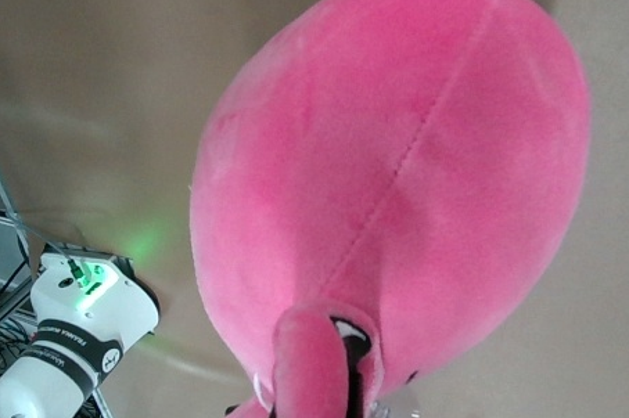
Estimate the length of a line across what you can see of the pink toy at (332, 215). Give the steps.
Actual size ≈ 12.5 cm
Endpoints: (209, 119), (485, 335)
Apparent size = √((485 - 209)² + (335 - 119)²) = 350 px
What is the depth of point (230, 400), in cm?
104.0
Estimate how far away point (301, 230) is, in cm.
15.9
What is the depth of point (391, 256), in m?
0.159
